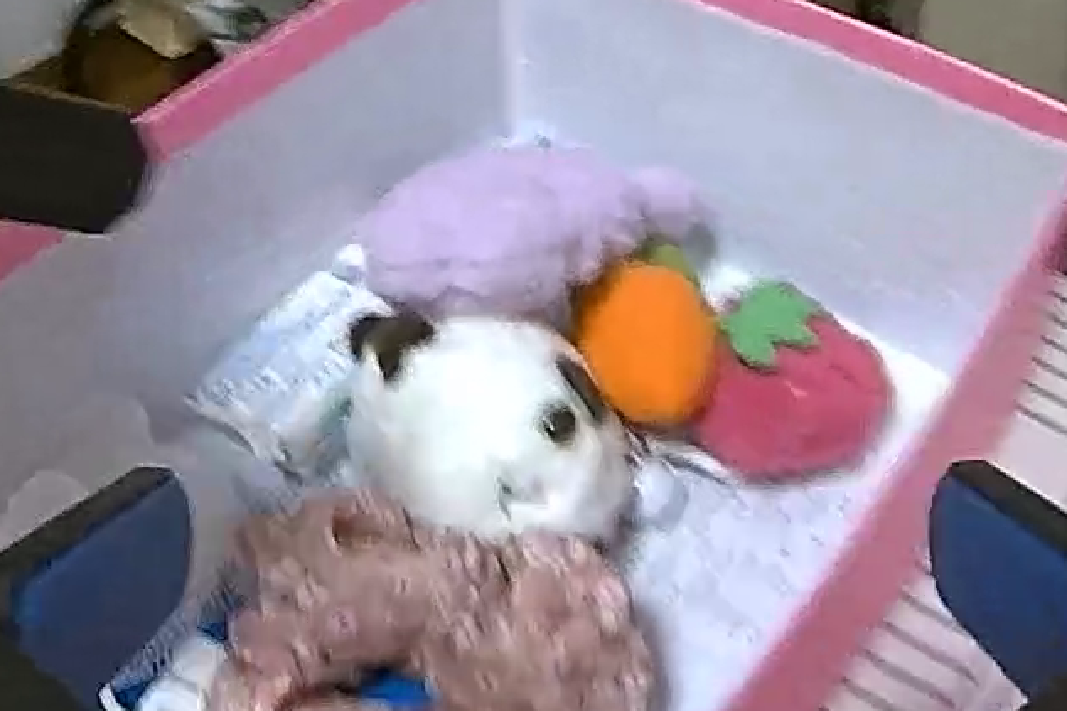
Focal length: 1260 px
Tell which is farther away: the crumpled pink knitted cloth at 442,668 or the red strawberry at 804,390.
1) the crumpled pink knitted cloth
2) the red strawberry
2

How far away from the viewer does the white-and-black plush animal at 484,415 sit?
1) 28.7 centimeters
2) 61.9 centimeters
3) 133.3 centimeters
1

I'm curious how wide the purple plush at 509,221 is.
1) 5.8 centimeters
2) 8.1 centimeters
2

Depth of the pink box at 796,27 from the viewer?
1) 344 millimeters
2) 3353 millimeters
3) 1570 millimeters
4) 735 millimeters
1

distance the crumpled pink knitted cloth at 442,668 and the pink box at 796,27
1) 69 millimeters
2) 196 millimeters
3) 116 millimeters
2

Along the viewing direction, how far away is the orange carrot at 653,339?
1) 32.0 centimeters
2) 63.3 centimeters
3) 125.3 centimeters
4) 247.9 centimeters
1

